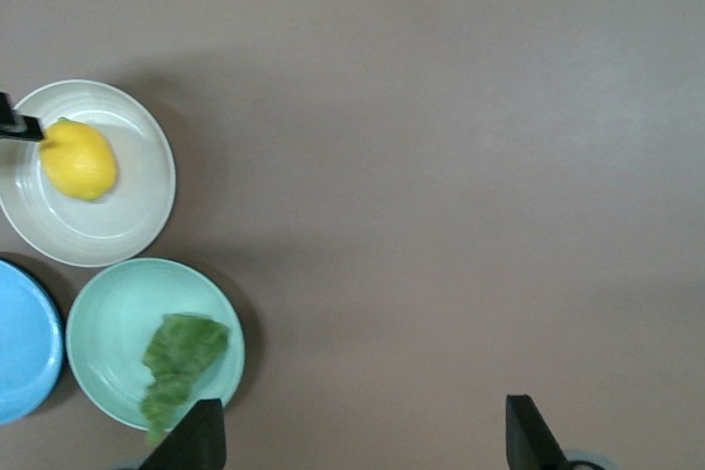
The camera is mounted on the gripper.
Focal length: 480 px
how far is the green lettuce at (186, 345) off the gripper centerline, left or right?
=> The side offset from the fingertips to the green lettuce at (186, 345) works out to 8.4 inches to the left.
Would the hand remain short of the green lettuce at (186, 345) following a 10 inches forward move along its axis? (yes/no)
=> yes
